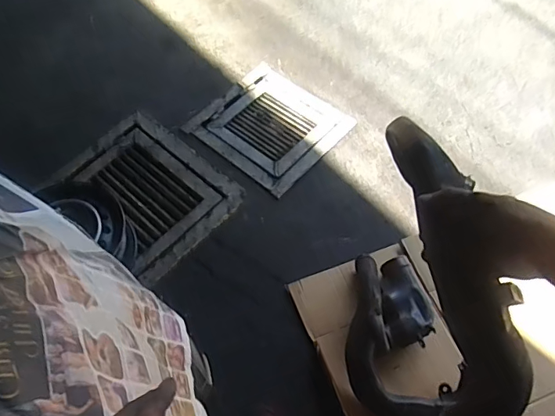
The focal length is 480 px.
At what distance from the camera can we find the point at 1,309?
0.47 meters

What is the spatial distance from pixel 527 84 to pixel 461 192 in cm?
179.7

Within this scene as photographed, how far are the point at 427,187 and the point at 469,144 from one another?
1371mm

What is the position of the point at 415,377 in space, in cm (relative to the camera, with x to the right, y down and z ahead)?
(39.2, 48.3, 135.5)

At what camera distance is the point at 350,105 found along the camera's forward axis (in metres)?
1.96

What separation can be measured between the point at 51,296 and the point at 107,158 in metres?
1.40

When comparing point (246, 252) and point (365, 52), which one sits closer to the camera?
point (246, 252)

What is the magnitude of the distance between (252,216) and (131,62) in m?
1.05

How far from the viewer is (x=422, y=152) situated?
23.21 inches

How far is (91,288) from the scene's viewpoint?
0.67m

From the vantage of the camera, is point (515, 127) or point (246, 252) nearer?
point (246, 252)

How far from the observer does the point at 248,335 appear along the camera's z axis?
4.802 ft

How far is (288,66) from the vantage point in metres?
2.08

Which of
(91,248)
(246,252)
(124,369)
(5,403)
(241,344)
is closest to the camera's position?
(5,403)

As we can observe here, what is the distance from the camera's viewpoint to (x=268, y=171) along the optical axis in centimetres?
177.3

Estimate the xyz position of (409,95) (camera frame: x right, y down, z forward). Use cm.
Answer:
(54.5, -46.9, 197.0)

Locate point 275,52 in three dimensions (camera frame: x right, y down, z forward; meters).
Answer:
(-0.007, -0.694, 2.124)

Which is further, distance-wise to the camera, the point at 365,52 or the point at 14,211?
the point at 365,52

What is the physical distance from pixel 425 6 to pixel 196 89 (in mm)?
1161

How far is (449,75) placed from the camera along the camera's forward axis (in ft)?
6.57

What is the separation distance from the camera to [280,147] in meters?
1.84

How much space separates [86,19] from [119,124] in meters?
0.86

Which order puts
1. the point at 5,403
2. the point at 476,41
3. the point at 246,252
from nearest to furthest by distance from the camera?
1. the point at 5,403
2. the point at 246,252
3. the point at 476,41
